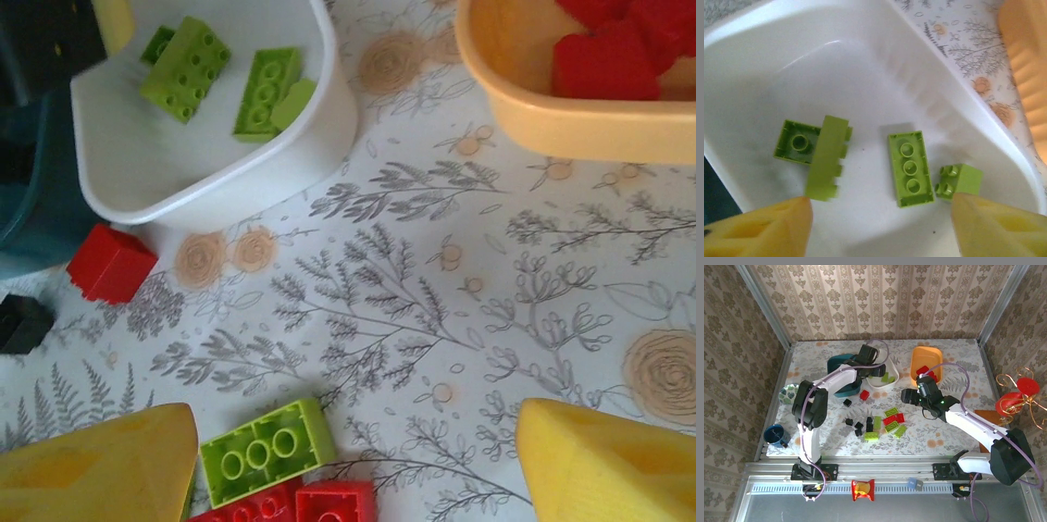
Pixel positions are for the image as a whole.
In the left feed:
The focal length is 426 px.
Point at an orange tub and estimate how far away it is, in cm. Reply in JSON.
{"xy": [566, 114], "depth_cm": 15.0}
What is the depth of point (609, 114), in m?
0.144
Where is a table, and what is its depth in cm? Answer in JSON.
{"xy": [435, 283], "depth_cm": 21.8}
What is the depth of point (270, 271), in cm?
25.6
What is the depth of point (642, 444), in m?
0.071
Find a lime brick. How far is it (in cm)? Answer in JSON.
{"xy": [266, 448], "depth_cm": 20.7}
